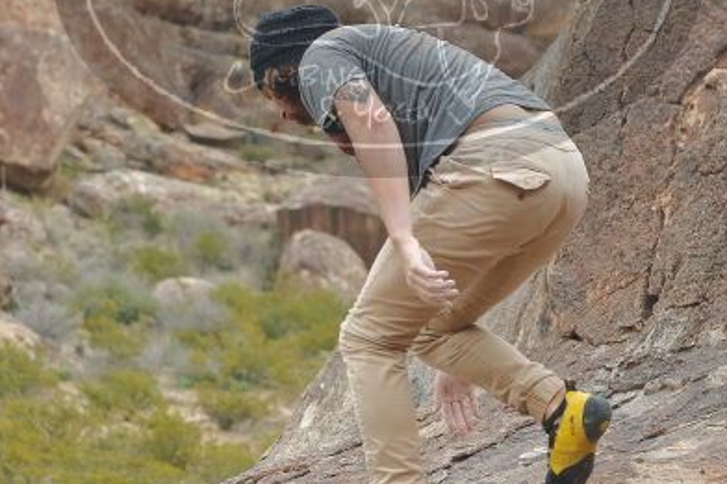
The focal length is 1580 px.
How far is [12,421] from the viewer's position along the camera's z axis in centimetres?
1081

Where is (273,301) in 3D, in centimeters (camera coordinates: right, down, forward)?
(-95, 63, 1672)

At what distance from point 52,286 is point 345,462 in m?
11.6

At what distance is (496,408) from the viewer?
182 inches

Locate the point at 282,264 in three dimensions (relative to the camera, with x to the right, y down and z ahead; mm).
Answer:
(-924, 253, 18100)

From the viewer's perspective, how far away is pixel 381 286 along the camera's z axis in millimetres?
3229

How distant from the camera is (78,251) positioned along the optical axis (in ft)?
57.7

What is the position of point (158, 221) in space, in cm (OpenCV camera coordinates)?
(-257, -26, 1980)

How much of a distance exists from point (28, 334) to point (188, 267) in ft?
16.8

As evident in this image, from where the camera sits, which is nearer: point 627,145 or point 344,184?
point 627,145

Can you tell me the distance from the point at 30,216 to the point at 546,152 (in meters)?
14.9

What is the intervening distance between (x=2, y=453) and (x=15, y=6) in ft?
52.6

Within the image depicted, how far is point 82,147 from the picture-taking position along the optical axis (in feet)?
71.4

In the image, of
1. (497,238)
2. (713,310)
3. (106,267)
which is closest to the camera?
(497,238)

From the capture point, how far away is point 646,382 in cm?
424

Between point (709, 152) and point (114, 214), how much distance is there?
1539 cm

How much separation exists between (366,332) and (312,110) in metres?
0.47

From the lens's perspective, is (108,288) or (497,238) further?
(108,288)

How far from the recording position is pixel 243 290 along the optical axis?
16.9 meters

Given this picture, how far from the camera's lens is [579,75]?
5387mm

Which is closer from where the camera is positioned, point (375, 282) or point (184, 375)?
point (375, 282)

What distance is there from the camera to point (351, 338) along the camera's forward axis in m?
3.28

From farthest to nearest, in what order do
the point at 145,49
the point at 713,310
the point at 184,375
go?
the point at 145,49
the point at 184,375
the point at 713,310
